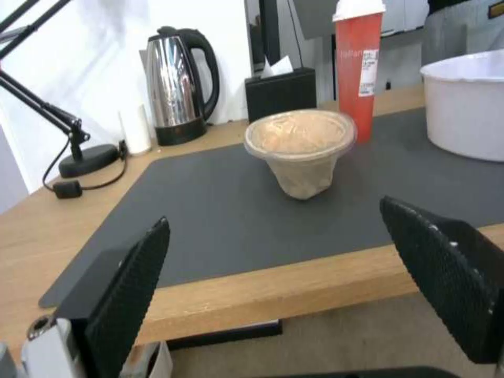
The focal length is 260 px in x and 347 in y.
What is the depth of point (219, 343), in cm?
123.1
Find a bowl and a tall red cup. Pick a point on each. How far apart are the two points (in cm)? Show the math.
Bowl: at (302, 143), depth ≈ 44.9 cm
Tall red cup: at (357, 33), depth ≈ 43.4 cm
Offset across the image ≈ 16.5 cm
Depth offset = 44.9 - 43.4 = 1.5 cm
Total distance = √(offset across the image² + depth offset²) = √(16.5² + 1.5²) = 16.6 cm
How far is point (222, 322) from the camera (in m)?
0.240
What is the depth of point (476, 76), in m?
0.485
